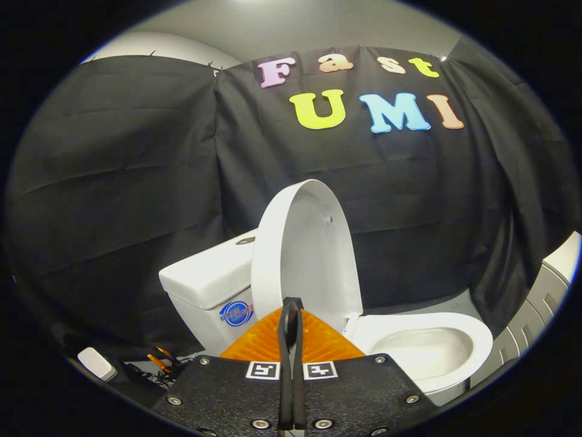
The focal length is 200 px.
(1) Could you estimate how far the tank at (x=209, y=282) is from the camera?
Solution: About 199mm
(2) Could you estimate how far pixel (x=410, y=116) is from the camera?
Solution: About 832mm
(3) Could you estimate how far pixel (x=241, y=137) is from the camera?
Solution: About 992mm
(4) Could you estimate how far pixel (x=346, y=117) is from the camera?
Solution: About 918mm
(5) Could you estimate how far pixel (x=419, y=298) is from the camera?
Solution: About 900mm
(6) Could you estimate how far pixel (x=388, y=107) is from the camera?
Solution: About 859mm
